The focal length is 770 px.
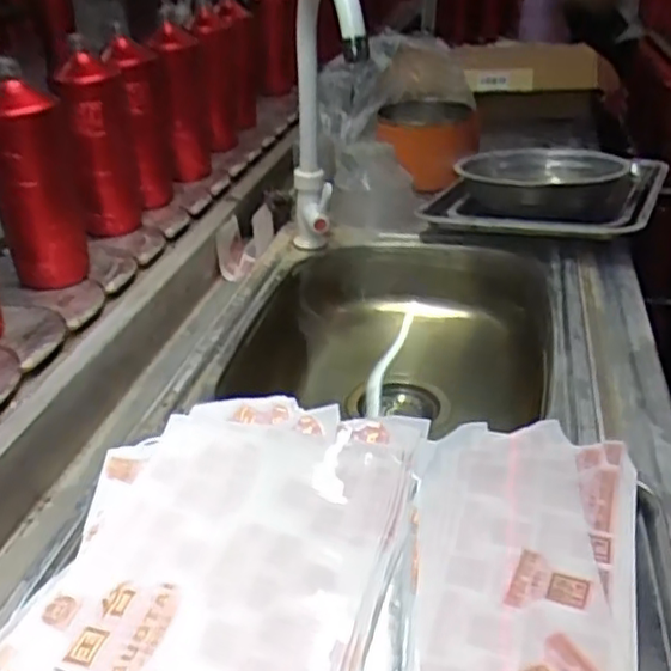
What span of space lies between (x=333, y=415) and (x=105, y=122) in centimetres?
50.1

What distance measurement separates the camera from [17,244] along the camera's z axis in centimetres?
79.8

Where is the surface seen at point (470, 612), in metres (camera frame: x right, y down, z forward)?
(0.077, 0.159, 0.438)

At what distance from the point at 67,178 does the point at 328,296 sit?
396 mm

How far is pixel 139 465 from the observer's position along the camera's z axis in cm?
56.2

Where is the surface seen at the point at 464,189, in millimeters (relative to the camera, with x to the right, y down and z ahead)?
(167, -188, 1019)

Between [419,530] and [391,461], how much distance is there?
0.198ft

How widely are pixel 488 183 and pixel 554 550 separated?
1.811ft

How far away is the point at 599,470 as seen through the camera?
20.81 inches

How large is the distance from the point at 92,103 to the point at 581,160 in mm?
658

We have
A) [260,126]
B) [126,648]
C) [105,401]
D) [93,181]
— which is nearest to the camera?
[126,648]

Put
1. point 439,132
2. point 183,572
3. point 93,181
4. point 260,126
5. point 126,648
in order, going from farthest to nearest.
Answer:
point 260,126, point 439,132, point 93,181, point 183,572, point 126,648

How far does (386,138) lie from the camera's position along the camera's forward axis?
111.0 centimetres

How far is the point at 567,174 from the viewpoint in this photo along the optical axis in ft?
3.650

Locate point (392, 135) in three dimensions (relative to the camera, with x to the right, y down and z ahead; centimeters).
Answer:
(8.0, -28.0, 110.9)

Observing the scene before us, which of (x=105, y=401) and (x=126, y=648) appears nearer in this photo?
(x=126, y=648)

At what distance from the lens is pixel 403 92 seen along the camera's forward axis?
4.254 feet

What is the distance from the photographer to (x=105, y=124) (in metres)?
0.883

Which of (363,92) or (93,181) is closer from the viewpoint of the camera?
(93,181)

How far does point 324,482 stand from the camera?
1.772 feet

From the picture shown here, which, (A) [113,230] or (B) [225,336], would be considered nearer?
(B) [225,336]

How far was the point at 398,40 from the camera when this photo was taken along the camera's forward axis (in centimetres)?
119.9

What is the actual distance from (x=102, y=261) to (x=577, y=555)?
0.607 metres
